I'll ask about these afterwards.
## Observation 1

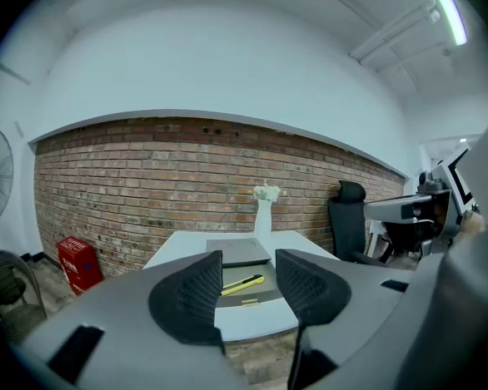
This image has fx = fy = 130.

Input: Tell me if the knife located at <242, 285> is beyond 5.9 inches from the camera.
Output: Yes.
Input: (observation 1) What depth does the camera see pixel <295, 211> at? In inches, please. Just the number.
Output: 32.7
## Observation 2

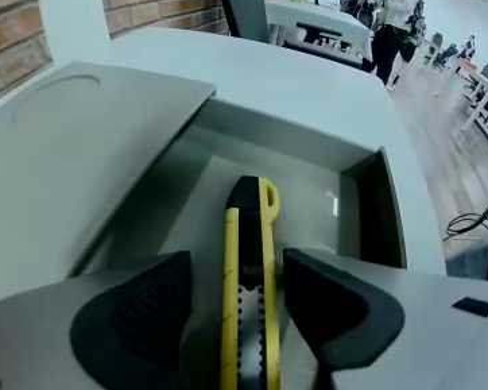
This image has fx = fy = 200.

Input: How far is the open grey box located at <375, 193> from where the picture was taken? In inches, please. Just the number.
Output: 5.4
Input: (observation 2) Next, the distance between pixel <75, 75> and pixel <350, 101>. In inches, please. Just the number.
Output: 13.2
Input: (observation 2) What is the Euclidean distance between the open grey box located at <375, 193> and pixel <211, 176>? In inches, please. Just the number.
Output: 4.8
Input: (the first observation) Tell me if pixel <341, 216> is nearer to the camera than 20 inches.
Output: No.
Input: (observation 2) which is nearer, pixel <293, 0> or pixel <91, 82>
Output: pixel <91, 82>
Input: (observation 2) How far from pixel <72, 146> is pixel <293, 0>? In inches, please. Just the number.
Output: 90.0
